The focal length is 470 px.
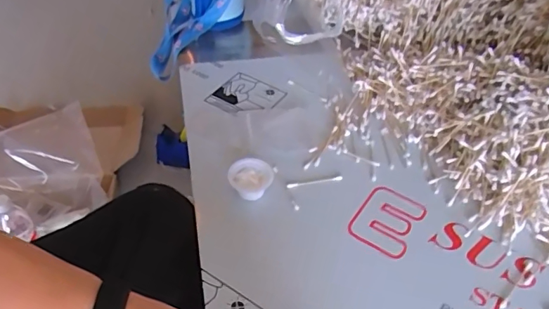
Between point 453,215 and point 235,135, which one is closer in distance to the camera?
point 453,215

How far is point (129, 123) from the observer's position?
4.288 feet

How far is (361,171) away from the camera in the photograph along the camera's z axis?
619mm

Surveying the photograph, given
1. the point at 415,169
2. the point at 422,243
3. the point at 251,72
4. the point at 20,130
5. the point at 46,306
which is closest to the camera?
the point at 46,306

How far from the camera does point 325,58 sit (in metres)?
0.790

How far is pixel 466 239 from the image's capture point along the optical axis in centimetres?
55.0

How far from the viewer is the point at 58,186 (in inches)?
42.13

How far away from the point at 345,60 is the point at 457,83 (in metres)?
0.187

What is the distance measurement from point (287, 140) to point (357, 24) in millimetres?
272

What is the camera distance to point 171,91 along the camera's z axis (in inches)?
65.24

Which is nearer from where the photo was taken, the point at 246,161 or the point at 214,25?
the point at 246,161

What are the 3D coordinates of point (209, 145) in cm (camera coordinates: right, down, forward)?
(-8.6, -1.2, 62.2)

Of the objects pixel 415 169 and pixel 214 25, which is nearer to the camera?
pixel 415 169

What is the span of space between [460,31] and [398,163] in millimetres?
263

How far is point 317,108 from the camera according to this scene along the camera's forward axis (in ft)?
2.290

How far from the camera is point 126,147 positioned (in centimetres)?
130.8

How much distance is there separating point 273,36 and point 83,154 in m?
0.601

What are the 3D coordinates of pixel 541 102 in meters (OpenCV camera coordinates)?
(0.316, -0.061, 0.583)

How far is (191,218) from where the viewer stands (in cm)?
56.5

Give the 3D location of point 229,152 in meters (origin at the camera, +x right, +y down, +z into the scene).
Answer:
(-0.060, -0.002, 0.622)

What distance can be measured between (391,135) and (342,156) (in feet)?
0.275

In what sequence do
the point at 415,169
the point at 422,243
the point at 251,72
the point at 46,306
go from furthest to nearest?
the point at 251,72 > the point at 415,169 > the point at 422,243 > the point at 46,306

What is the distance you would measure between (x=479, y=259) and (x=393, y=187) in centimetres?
12.9
